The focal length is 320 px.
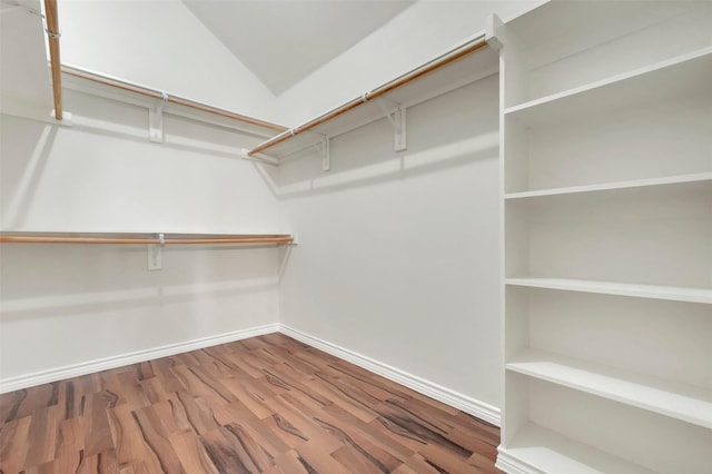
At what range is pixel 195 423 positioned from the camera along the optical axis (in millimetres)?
1510

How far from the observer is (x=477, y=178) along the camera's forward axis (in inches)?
61.9

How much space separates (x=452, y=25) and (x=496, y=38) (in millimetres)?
606

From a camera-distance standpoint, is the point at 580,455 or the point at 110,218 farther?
the point at 110,218

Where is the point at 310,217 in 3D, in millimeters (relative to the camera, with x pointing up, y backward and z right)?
(160, -2619, -371)

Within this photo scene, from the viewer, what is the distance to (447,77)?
1569mm

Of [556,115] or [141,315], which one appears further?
[141,315]

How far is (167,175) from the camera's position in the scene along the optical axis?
2406mm

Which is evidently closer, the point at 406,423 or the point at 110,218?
the point at 406,423

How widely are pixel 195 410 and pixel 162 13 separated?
2747 mm

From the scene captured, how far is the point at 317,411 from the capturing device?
1604 mm

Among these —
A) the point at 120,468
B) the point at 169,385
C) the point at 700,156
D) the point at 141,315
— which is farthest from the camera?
the point at 141,315

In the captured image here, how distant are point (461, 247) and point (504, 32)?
0.93 metres

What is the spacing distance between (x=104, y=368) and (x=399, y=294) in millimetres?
2047

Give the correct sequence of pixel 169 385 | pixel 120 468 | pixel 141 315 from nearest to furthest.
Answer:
pixel 120 468, pixel 169 385, pixel 141 315

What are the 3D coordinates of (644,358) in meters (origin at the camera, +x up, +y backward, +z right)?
(-0.43, -1.11, 1.01)

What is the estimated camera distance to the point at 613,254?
3.83ft

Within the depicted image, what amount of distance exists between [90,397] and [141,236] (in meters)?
1.03

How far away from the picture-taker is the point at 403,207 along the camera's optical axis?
1.90 metres

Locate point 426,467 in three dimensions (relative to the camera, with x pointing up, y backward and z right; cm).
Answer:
(-87, -120, 27)

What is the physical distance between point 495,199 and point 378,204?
76 cm

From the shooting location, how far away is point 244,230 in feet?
9.14

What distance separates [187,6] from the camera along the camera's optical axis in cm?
247
